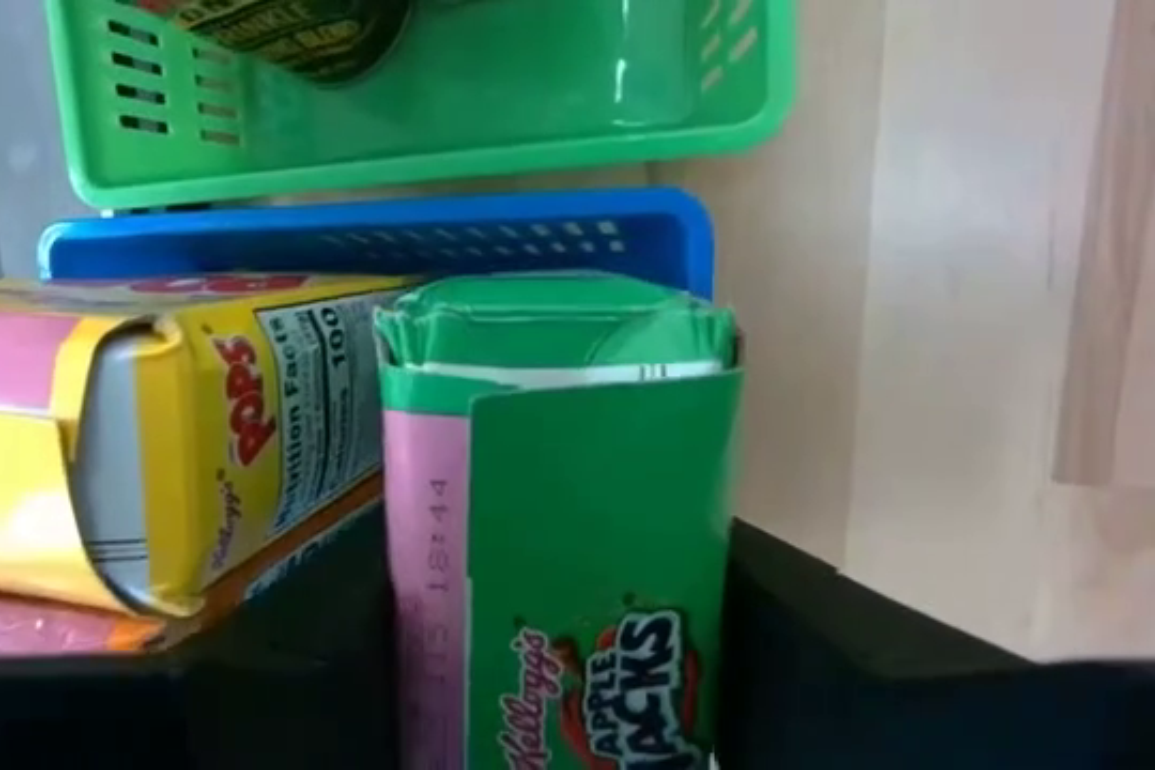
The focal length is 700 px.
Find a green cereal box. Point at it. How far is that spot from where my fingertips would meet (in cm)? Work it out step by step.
Where the fingertips would meet: pixel (545, 512), depth ≈ 11.0 cm
Green cereal box: pixel (582, 493), depth ≈ 6.5 cm
Forward = object depth − fingertip depth = 6.5 − 11.0 = -4.5 cm
Right of the fingertips ≈ -0.1 cm
Down from the fingertips ≈ -0.9 cm
Total distance = √(forward² + right² + down²) = √((-4.5)² + (-0.1)² + (-0.9)²) = 4.6 cm
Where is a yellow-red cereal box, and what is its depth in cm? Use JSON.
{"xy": [45, 471], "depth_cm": 7.9}
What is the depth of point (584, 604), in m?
0.067
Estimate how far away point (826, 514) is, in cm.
18.2
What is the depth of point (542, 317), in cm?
6.5
